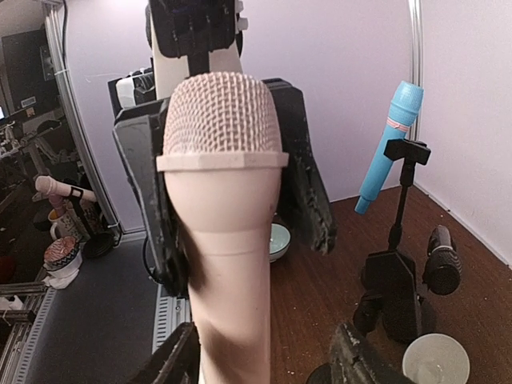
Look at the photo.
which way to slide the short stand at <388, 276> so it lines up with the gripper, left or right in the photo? left
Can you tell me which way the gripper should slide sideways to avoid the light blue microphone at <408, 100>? left
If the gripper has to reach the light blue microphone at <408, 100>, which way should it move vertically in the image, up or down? up
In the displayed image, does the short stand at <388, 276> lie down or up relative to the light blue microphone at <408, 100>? down
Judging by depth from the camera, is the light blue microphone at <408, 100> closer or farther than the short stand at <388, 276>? farther
